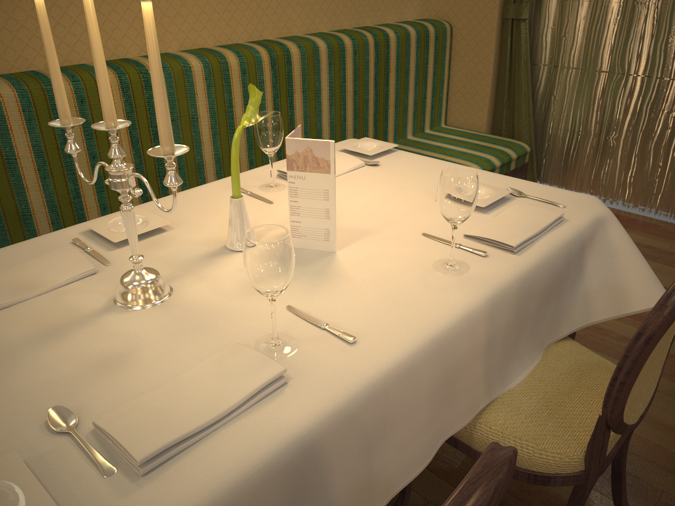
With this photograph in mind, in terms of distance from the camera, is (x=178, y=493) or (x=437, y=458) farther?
(x=437, y=458)

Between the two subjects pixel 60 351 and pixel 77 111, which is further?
pixel 77 111

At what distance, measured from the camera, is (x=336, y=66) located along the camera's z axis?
3.07 meters

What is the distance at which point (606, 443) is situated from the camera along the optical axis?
1180 millimetres

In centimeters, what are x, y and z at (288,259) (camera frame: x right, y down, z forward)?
(-8, 1, 96)

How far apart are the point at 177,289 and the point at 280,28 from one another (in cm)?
209

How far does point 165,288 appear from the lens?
1226 millimetres

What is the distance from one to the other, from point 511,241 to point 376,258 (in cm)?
33

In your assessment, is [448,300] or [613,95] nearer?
[448,300]

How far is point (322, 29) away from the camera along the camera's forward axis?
3.16 m

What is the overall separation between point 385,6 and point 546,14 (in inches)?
38.2

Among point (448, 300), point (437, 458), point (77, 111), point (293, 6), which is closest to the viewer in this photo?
point (448, 300)

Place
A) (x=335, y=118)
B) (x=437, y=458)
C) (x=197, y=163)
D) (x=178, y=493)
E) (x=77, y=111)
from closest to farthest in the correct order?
(x=178, y=493), (x=437, y=458), (x=77, y=111), (x=197, y=163), (x=335, y=118)

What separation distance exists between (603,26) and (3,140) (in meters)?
3.09

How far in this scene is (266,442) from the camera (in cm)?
86

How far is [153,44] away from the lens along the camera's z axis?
91 centimetres

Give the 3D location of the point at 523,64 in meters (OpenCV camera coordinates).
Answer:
(1.13, -1.14, 3.55)

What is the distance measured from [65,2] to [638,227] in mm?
3047

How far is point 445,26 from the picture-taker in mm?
3683

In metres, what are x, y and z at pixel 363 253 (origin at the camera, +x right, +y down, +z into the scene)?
(0.06, 0.00, 1.40)

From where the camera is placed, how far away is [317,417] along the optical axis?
914 millimetres

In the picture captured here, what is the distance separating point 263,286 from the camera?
0.97 meters

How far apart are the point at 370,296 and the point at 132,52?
5.83 ft
